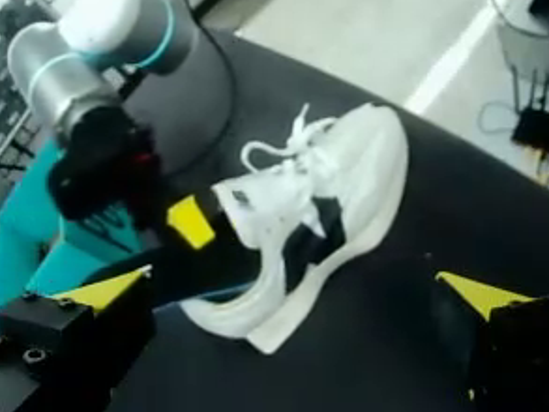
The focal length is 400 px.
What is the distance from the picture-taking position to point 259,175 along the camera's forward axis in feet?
1.148

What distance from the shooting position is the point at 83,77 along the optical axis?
15.02 inches

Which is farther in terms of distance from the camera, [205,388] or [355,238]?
[205,388]

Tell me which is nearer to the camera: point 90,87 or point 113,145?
point 113,145

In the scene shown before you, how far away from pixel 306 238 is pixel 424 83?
128.0 centimetres

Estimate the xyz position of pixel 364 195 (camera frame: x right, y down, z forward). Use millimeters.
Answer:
(83, -8, 363)

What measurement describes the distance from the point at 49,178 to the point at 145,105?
623mm

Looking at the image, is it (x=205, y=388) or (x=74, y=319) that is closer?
(x=74, y=319)

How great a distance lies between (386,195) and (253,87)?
368 millimetres

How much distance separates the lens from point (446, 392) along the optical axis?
278mm

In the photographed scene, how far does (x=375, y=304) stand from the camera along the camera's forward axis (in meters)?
0.355

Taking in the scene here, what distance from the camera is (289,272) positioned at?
0.357 meters

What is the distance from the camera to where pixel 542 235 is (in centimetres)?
28.3

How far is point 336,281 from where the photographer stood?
15.44 inches

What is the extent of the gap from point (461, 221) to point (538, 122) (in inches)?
33.16

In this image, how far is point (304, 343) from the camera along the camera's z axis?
38.0cm

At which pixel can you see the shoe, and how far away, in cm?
[302,214], 35.2 cm

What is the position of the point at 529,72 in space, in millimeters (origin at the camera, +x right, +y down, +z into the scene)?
(716, -344, 895)
